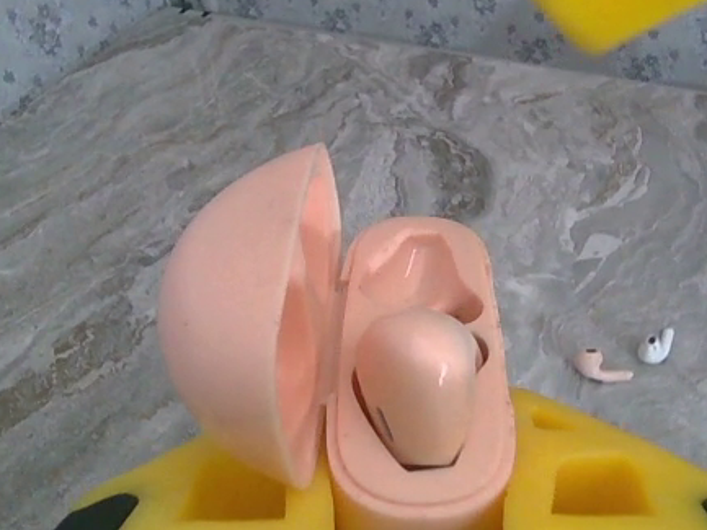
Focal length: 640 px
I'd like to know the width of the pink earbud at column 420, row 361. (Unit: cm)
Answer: 1.2 centimeters
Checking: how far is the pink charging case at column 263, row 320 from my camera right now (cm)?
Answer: 5.5 centimeters
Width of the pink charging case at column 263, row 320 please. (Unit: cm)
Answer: 4.1 centimeters
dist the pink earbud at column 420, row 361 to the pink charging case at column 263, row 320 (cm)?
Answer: 1.6 centimeters
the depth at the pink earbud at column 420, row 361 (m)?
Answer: 0.061 meters
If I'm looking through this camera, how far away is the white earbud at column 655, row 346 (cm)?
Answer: 36.0 centimeters
